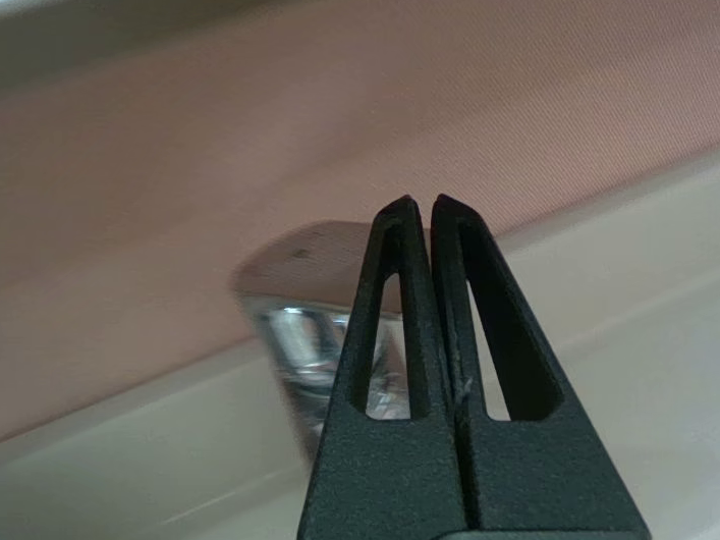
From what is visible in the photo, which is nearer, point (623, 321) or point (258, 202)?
point (258, 202)

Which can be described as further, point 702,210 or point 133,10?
point 702,210

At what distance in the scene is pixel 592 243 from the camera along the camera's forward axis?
331 mm

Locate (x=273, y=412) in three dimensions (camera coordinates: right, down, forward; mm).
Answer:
(-44, 71, 336)

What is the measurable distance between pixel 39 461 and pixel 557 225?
26.7 centimetres

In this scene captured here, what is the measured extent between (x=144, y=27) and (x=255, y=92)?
0.050 m

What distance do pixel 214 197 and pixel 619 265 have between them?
0.211m

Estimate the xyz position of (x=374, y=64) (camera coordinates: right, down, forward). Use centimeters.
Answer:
(0.6, -8.1, 25.9)

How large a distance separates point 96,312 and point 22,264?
3.7 cm

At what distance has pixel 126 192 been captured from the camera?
10.02 inches

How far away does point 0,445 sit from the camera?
301 millimetres

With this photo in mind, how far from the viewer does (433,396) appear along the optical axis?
3.37 inches

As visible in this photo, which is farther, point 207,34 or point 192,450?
point 192,450

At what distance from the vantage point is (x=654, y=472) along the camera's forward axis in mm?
306

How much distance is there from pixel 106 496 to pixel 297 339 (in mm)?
171

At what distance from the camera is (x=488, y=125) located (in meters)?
0.294

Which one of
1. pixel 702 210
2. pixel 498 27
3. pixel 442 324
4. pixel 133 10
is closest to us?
pixel 442 324

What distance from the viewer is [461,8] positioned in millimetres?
258

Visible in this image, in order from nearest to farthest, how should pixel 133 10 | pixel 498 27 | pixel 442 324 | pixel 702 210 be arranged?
1. pixel 442 324
2. pixel 133 10
3. pixel 498 27
4. pixel 702 210

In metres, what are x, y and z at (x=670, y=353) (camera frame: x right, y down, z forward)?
(0.163, 0.043, 0.346)

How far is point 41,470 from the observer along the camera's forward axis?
0.992ft

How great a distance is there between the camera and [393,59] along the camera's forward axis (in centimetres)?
26.0

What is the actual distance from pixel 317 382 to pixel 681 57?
23.4cm
